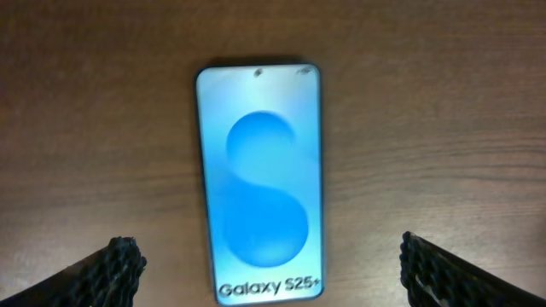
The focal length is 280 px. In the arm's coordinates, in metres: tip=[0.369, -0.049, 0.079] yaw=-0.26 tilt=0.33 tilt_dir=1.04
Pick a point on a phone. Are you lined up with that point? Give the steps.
Phone: at (258, 99)
Where the gripper would land: (260, 190)
Error right in the image ~ 0.000 m
Error up in the image ~ 0.056 m
Image right, in the arm's axes = (cos(yaw), sin(yaw)) = (cos(-0.26), sin(-0.26)) = (0.966, -0.257)
Image up, in the arm's axes = (-sin(yaw), cos(yaw)) = (0.257, 0.966)
Move = error right * image right + error up * image up = 0.000 * (0.966, -0.257) + 0.056 * (0.257, 0.966) = (0.014, 0.054) m
New position = tip + move = (0.369, -0.049) + (0.014, 0.054) = (0.383, 0.005) m
Length of the move = sqrt(0.014**2 + 0.054**2) = 0.056 m
Lined up (within 0.02 m)? 0.056 >= 0.02, so no
